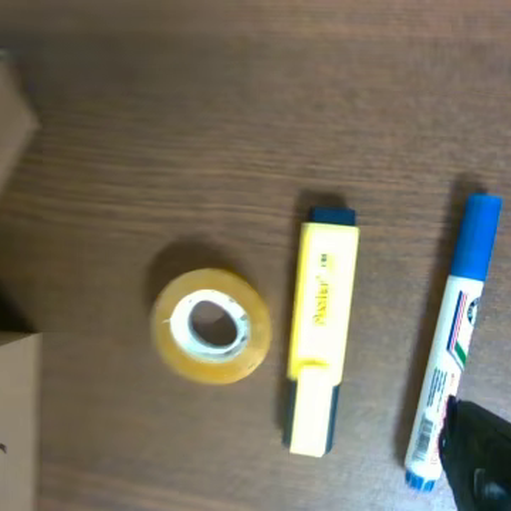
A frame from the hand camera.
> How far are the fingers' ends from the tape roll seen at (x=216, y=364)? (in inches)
5.0 in.
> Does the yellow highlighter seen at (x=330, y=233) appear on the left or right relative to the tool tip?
Right.
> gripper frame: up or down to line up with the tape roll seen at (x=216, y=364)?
Down.
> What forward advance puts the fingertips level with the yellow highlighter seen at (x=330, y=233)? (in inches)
5.0 in.
